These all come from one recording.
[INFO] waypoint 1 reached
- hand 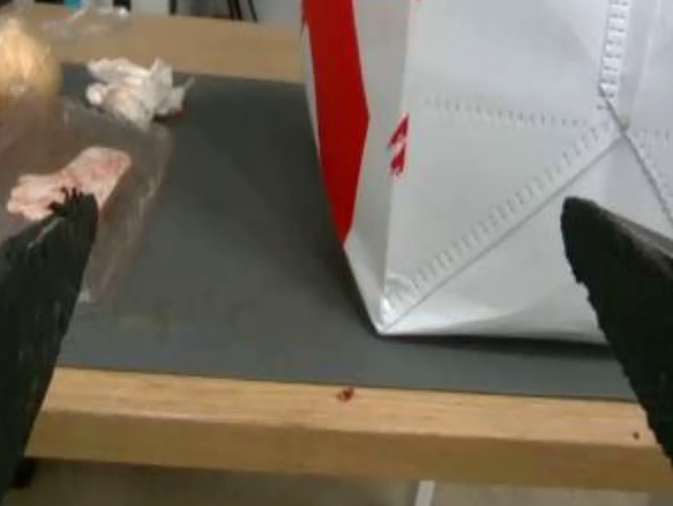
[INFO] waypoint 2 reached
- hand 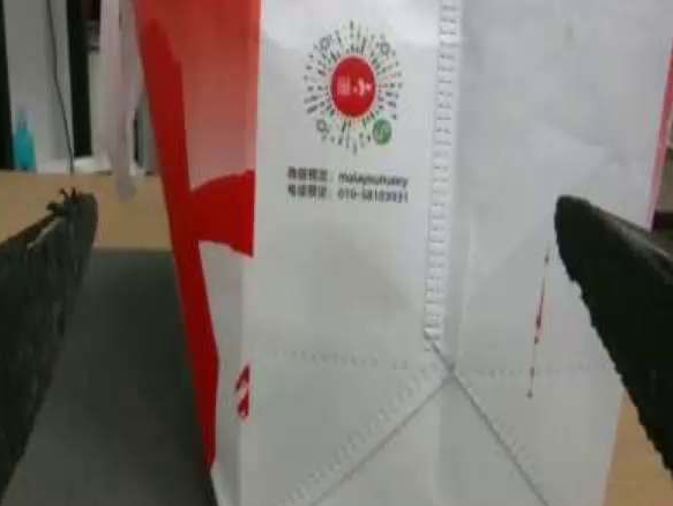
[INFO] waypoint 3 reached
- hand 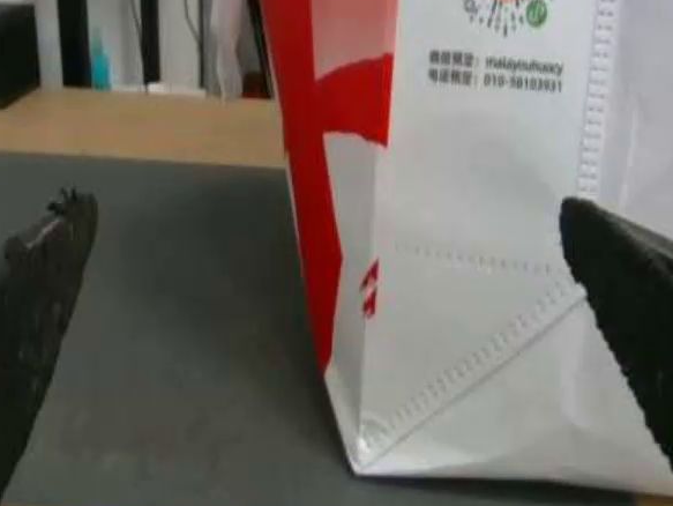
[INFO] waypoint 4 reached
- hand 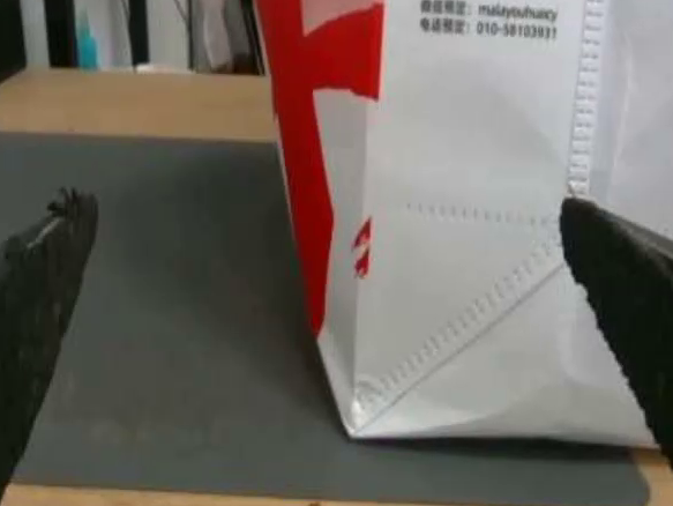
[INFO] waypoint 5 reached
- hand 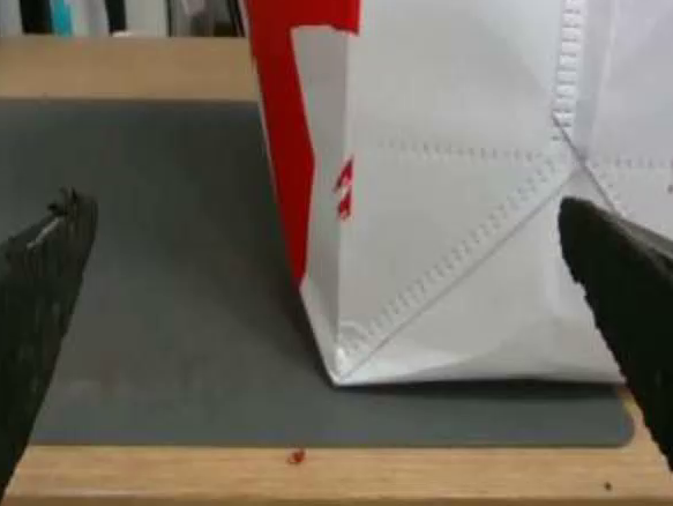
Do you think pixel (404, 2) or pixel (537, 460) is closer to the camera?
pixel (404, 2)
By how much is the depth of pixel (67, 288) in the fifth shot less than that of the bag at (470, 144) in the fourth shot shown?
5.9 inches
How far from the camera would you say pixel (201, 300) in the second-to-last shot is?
14.9 inches
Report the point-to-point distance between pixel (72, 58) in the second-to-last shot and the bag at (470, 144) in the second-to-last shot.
36.8 inches
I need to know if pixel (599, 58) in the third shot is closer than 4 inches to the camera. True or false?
false
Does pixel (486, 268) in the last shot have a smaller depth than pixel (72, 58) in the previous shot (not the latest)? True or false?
true
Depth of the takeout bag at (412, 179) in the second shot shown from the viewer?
10.6 inches
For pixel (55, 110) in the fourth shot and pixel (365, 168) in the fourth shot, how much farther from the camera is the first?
15.9 inches
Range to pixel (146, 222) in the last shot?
15.5 inches
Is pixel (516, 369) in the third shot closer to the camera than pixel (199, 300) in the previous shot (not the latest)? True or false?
true
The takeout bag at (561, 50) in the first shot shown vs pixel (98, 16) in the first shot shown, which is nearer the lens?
the takeout bag at (561, 50) in the first shot shown
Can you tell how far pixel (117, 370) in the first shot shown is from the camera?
10.4 inches
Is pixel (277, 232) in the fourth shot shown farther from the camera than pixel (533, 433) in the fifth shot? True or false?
true
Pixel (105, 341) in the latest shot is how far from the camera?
11.9 inches
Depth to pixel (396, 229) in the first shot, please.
11.3 inches
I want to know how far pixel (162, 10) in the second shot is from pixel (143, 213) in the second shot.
18.1 inches
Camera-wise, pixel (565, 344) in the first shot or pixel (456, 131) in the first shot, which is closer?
pixel (456, 131) in the first shot
